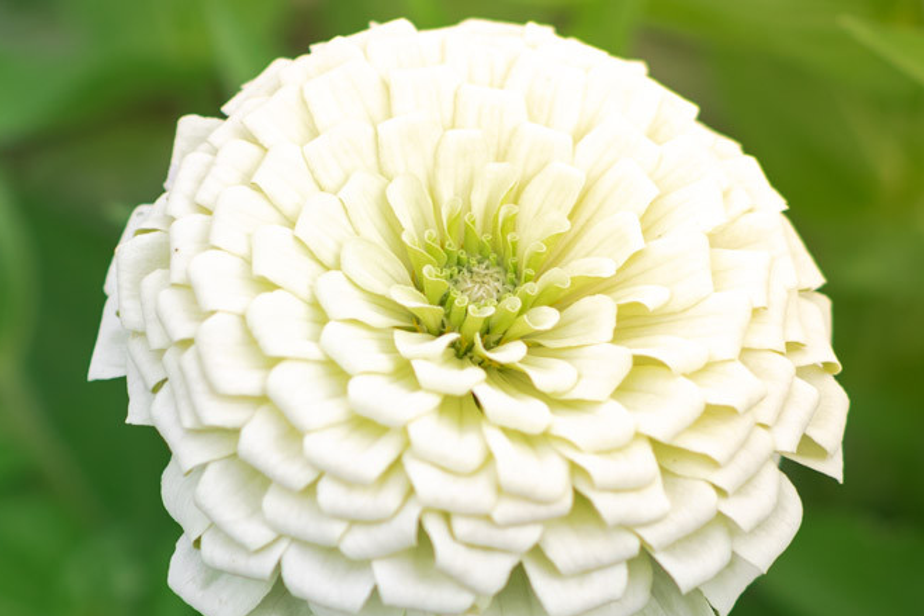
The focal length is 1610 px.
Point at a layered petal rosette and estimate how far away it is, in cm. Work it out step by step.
Position in the image: (473, 364)
Edge pixels: (141, 207), (799, 516)
Size in the image = √((799 − 141)² + (516 − 207)²) = 727 px
Actual size ≈ 8.8 cm
Depth = focal length × actual size / size in the image = 1610 × 8.8 / 727 = 19.5 cm
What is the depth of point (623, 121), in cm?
20.8
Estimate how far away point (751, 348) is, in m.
0.197
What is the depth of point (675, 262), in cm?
20.1
